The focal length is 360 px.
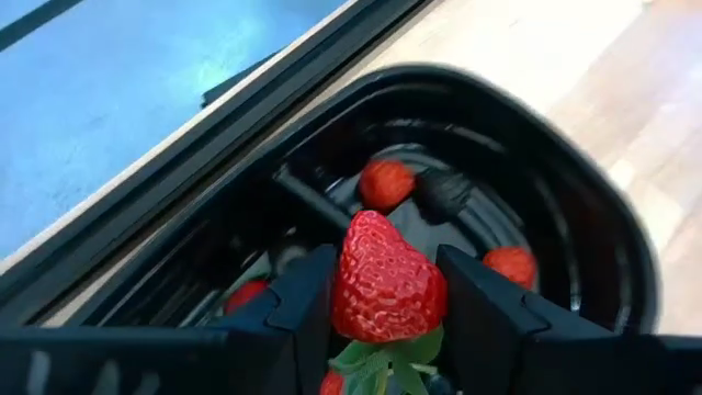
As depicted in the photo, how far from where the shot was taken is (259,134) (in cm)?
17.5

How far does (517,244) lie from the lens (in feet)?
0.56

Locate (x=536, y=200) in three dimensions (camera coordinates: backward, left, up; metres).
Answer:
(-0.163, -0.084, 0.000)

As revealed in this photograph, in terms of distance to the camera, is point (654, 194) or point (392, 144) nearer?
point (392, 144)

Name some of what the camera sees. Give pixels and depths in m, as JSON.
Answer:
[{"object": "red strawberry", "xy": [384, 283], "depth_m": 0.088}]

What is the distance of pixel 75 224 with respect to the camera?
6.15 inches

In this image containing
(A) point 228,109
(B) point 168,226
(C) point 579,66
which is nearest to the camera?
(B) point 168,226

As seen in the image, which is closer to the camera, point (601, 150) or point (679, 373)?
point (679, 373)

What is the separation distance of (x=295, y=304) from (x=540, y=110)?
204 millimetres

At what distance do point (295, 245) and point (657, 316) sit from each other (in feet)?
0.47

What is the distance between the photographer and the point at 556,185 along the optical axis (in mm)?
156

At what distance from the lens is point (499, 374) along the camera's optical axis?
67mm

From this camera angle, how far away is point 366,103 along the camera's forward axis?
15.5 cm

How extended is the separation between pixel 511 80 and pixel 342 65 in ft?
0.35

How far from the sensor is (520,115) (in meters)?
0.15

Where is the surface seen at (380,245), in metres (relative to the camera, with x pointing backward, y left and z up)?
(-0.097, -0.007, -0.012)

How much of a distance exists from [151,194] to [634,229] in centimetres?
20.6

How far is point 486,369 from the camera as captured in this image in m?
0.07
